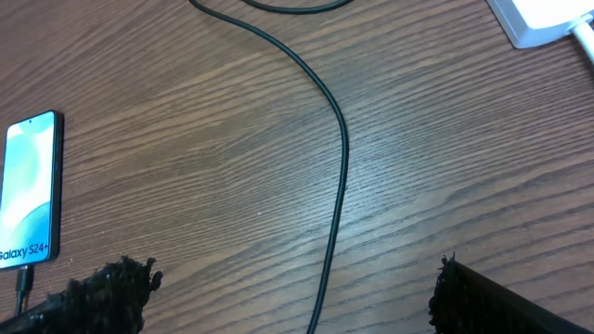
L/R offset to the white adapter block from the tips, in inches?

right by 6.0

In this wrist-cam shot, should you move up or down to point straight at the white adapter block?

up

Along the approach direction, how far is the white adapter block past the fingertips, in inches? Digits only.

5.4

